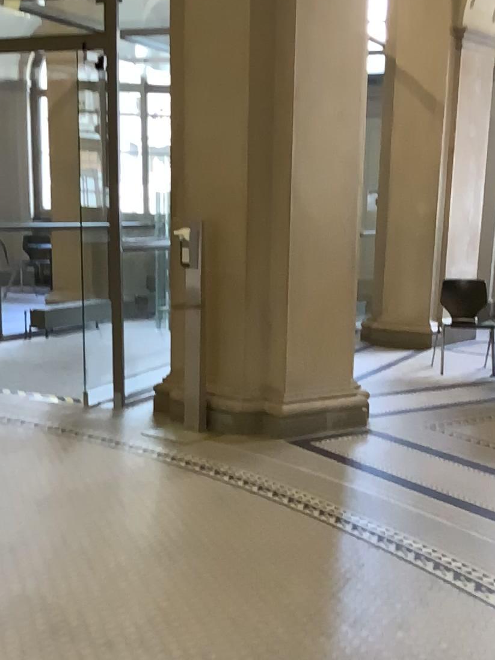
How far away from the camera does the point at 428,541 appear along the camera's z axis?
422 cm

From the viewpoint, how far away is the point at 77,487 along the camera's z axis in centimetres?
490

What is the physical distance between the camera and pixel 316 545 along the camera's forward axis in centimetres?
417

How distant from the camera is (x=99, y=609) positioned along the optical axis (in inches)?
136
